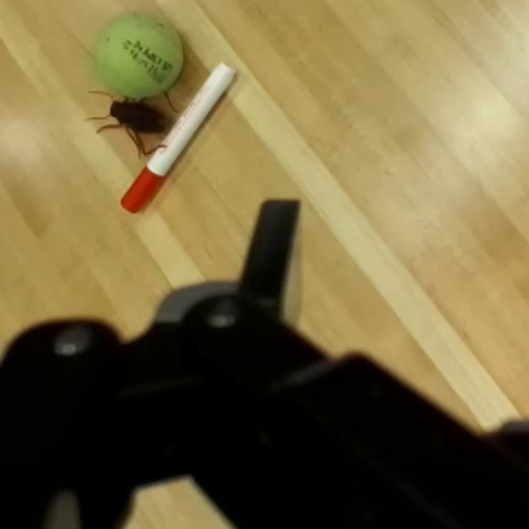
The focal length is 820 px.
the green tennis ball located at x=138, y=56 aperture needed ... 61 mm
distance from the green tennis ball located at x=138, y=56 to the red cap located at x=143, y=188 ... 105 mm
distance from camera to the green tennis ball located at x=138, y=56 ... 578 mm
